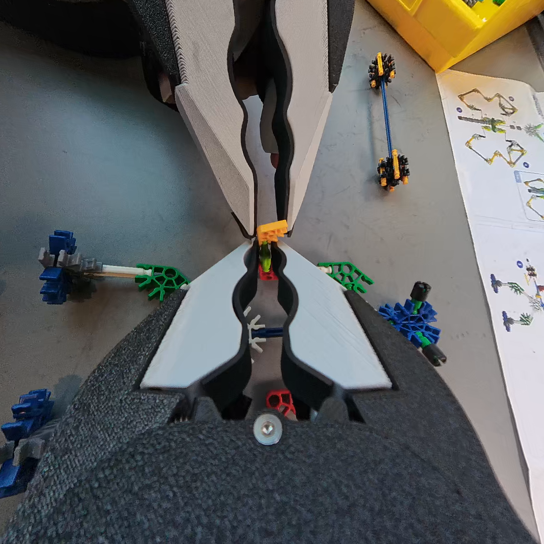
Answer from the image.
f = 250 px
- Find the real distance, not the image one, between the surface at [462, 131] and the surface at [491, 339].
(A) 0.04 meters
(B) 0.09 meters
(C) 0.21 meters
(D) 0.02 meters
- (C)
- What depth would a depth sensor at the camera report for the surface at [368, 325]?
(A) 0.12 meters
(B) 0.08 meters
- (B)
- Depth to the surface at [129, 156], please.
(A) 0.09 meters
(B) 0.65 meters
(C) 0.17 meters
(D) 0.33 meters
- (C)
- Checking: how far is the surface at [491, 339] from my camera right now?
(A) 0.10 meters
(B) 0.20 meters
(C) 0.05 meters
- (B)
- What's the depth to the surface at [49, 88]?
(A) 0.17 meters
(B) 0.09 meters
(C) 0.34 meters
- (A)
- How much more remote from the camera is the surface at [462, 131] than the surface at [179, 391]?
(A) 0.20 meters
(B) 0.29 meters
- (A)
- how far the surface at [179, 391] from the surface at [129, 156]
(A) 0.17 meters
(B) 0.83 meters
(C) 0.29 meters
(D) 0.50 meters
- (A)
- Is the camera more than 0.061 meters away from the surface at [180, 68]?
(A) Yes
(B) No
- (A)
